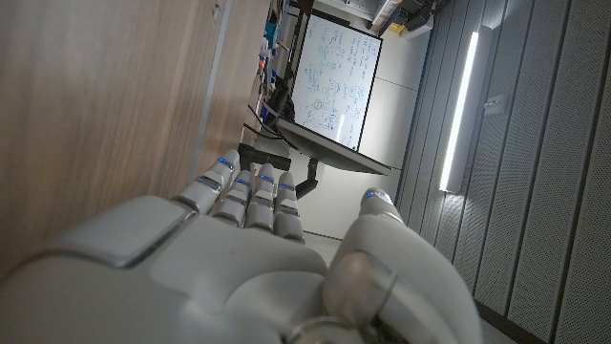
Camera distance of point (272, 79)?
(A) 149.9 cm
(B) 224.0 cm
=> A
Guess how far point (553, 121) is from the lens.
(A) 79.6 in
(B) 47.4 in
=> B
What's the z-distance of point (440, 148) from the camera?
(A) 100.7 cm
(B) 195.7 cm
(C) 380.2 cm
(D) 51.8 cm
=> B
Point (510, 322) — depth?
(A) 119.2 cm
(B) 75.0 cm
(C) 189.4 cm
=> A
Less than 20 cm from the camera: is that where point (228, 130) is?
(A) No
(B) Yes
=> A
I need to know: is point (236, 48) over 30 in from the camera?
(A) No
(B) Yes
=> A
